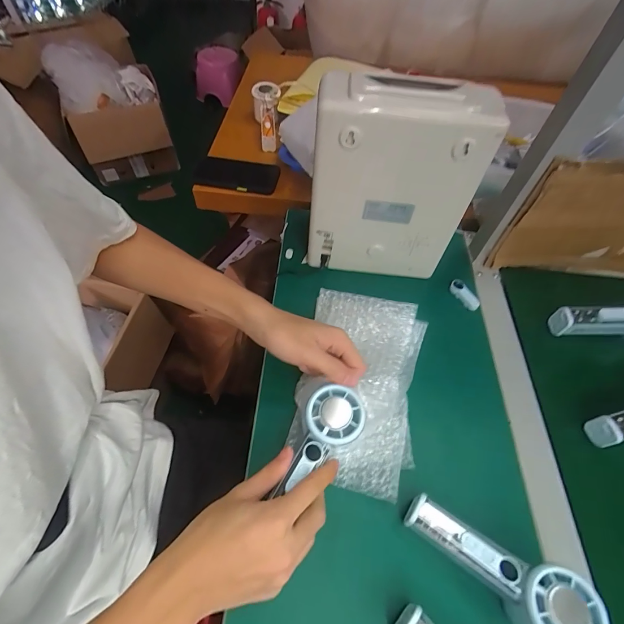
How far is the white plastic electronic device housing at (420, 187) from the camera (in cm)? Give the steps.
Endpoints: (411, 75), (411, 278)
Actual span ≈ 25.8 cm
Span in pixels = 278 - 75 = 203 px
Focal length ≈ 350 px
Depth = focal length × actual span / span in pixels = 350 × 25.8 / 203 = 44.5 cm
